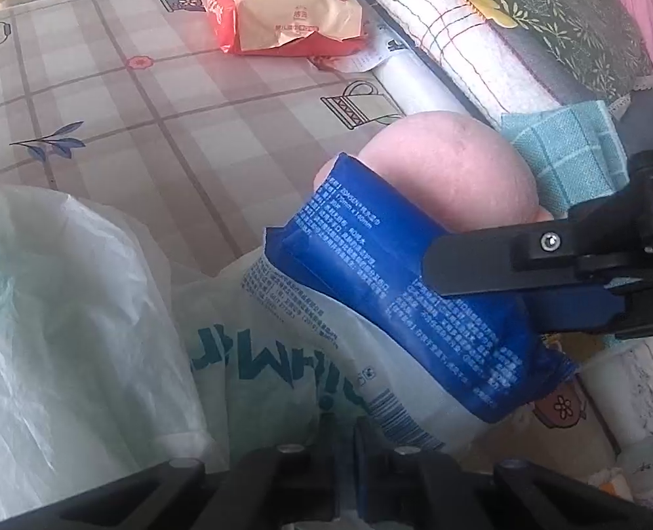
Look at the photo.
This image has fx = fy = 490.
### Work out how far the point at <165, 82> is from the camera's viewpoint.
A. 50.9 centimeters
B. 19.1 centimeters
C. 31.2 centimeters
C. 31.2 centimeters

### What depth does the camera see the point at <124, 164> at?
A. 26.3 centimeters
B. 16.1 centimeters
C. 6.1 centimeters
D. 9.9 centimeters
A. 26.3 centimeters

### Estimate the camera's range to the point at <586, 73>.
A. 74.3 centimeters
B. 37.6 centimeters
B. 37.6 centimeters

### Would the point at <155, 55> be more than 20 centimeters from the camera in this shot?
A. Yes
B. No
A. Yes

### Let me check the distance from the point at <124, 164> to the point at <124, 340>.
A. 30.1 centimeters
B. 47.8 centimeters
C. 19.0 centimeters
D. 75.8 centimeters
C. 19.0 centimeters

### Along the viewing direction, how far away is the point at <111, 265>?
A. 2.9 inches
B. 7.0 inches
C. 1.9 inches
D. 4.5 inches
D. 4.5 inches

